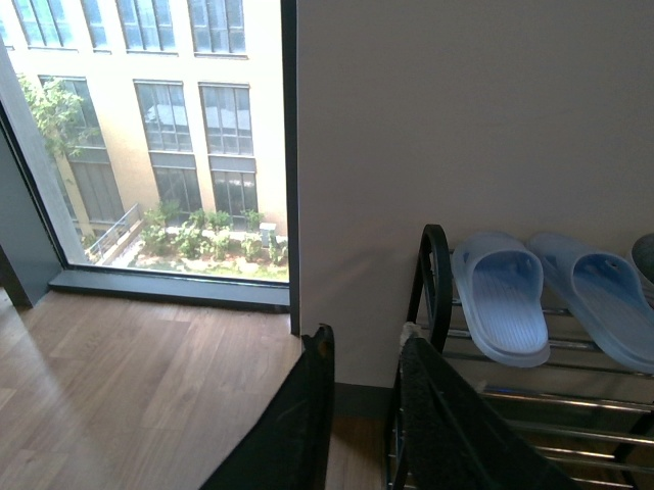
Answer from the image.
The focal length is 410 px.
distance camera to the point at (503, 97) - 0.49 metres
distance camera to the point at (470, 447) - 0.06 metres
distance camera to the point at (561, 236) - 0.57 metres
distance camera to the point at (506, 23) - 0.44 metres
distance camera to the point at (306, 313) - 0.72 metres
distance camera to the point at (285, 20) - 0.48 metres
